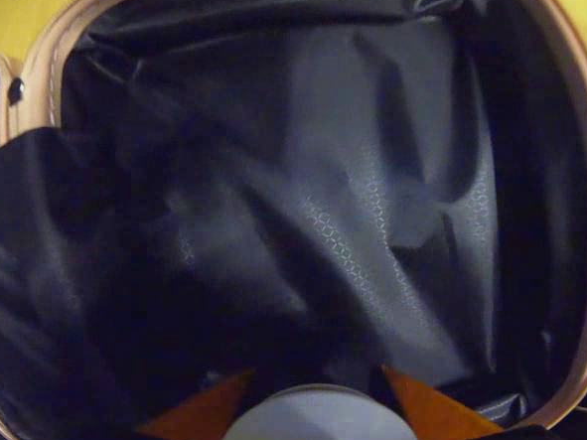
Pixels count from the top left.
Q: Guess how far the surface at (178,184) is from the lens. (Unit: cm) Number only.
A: 15.4
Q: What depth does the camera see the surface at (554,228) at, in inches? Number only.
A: 4.7
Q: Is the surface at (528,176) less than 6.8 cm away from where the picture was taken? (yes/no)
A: no
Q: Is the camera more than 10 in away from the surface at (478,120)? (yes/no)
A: no
